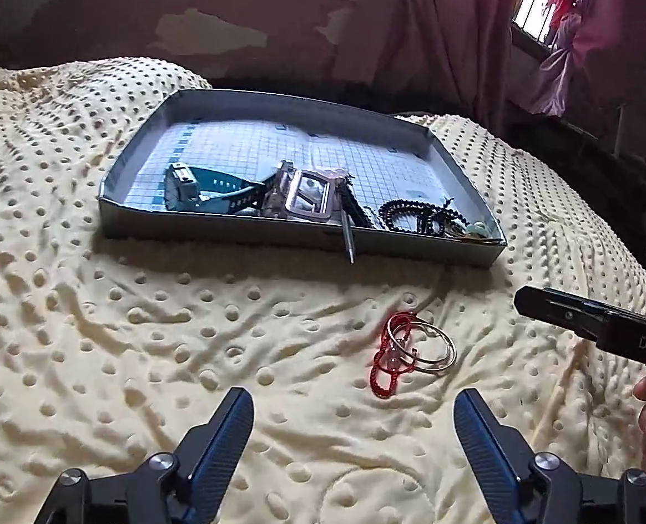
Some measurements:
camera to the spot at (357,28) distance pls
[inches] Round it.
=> Roughly 36 in.
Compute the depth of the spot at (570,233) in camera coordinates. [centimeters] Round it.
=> 39 cm or so.
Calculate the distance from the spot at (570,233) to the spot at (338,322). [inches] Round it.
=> I get 16 in.
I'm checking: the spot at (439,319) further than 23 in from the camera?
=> no
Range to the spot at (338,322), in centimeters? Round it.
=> Close to 21 cm.
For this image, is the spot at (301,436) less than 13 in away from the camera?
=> yes
